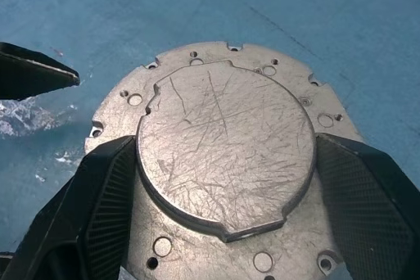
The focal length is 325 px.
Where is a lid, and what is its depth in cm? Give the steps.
Pixel: (225, 148)
Edges: (143, 116), (307, 185)
Apparent span = sqrt((307 - 143)^2 + (185 - 116)^2) = 178 px
Physical span: about 5.4 cm
Distance = focal length * physical span / apparent span = 325 * 5.4 / 178 = 9.9 cm
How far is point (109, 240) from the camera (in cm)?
7.4
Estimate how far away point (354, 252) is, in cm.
7.8
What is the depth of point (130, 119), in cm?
11.2
